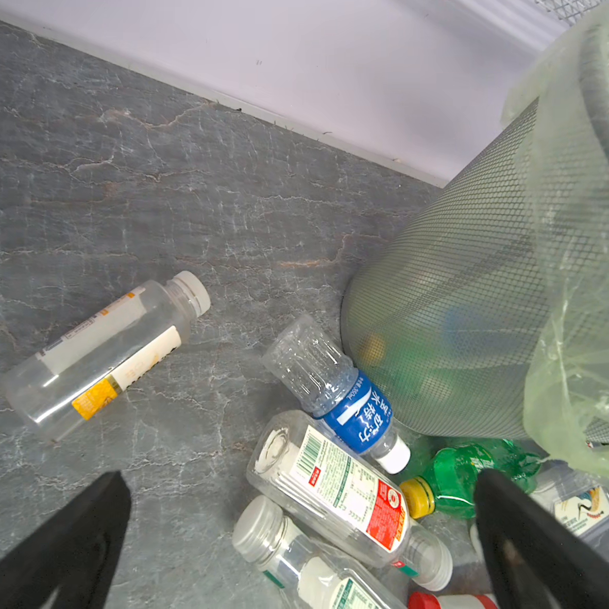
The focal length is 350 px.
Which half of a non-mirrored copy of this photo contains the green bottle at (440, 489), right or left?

right

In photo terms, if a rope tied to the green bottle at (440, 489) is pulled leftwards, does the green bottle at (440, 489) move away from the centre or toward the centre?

toward the centre

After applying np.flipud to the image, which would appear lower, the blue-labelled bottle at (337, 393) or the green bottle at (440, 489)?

the blue-labelled bottle

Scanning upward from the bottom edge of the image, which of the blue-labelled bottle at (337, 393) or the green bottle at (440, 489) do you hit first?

the green bottle

